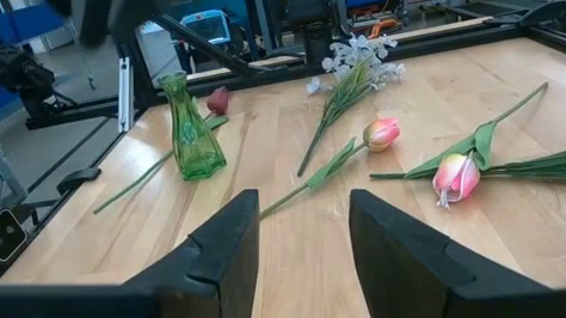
What's the lateral misalignment of the green vase at pixel x=194, y=128 relative to the jaws? Measure in inches. Roughly is fine. Answer: Left 4 in.
Along the gripper's pointing direction, how far is the fingertip plane from the green vase at pixel x=194, y=128? Measure in inches. Roughly is fine. Answer: 14 in.
